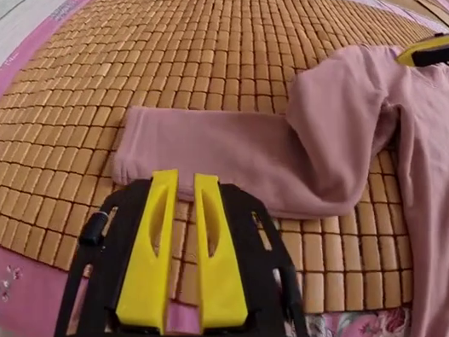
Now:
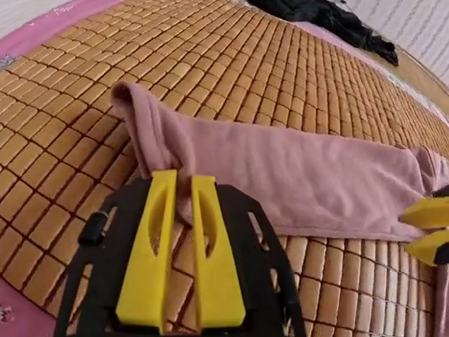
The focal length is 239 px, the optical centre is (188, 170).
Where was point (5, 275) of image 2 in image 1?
[13, 248]
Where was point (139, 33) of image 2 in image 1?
[70, 54]
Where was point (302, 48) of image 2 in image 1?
[218, 1]
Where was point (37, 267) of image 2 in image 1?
[30, 235]
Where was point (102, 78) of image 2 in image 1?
[48, 101]
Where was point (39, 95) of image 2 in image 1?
[11, 131]
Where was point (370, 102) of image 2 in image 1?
[292, 23]
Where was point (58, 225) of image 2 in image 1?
[37, 206]
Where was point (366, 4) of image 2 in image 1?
out of view
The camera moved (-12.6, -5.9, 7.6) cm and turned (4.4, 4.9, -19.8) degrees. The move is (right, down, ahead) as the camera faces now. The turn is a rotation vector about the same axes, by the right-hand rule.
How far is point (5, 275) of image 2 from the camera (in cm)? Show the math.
Match in image 1: (13, 248)
Lens distortion: too large to triangulate
Depth by eye ≈ 16.5 cm
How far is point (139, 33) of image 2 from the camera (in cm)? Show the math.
Match in image 1: (70, 54)
Lens distortion: too large to triangulate
Depth by eye ≈ 42.5 cm
